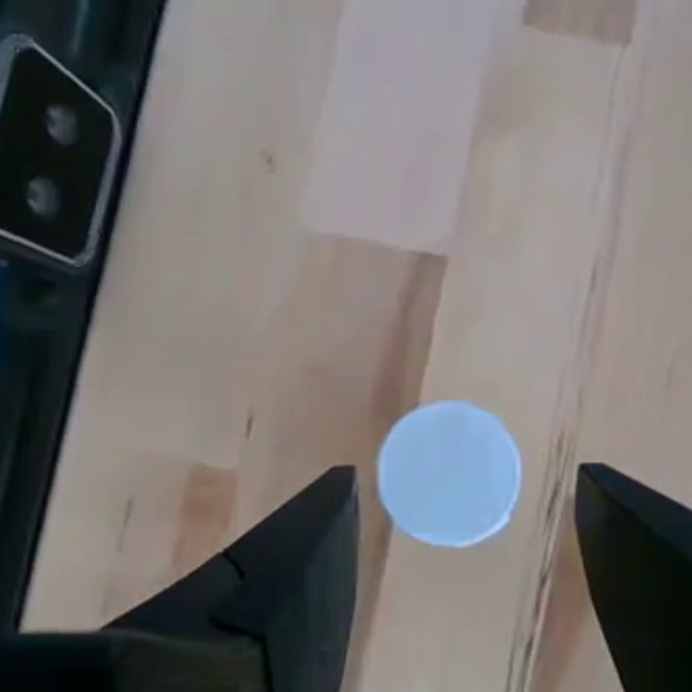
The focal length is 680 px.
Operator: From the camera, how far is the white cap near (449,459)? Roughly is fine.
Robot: The depth is 0.12 m.
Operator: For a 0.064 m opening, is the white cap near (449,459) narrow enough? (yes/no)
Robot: yes
